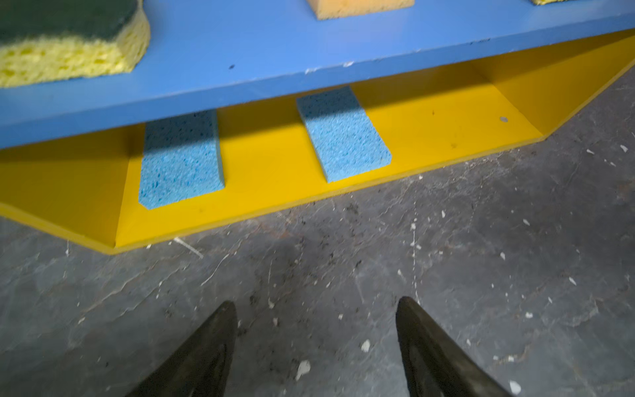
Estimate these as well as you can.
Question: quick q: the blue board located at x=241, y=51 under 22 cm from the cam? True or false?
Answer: True.

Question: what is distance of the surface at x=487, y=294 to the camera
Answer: I'd estimate 20.0 cm.

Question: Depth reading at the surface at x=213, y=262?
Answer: It's about 21.0 cm away.

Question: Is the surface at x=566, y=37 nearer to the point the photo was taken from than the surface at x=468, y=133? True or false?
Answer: True.

